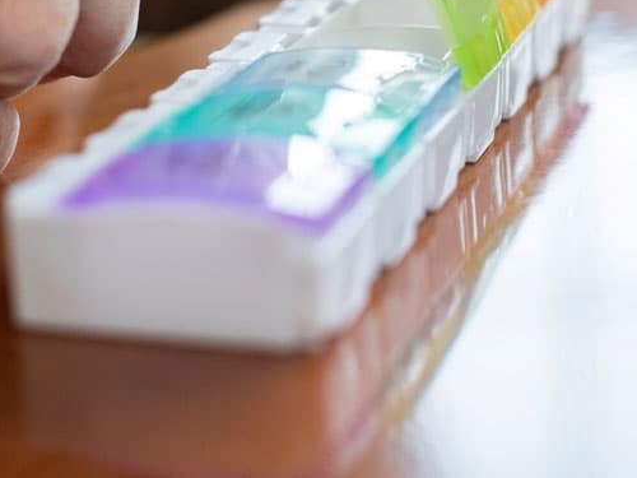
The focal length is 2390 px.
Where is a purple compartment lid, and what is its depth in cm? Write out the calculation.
Pixel: (231, 180)
Edges: (79, 185), (365, 182)
Size in the image = √((365 − 79)² + (185 − 182)²) = 286 px
Actual size ≈ 5.6 cm
Distance from the camera = focal length × actual size / size in the image = 2390 × 5.6 / 286 = 46.8 cm
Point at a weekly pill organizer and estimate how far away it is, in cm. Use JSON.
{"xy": [320, 116], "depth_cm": 50.6}
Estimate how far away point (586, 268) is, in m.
0.509
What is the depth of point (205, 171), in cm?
47.2
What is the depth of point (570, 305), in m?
0.491
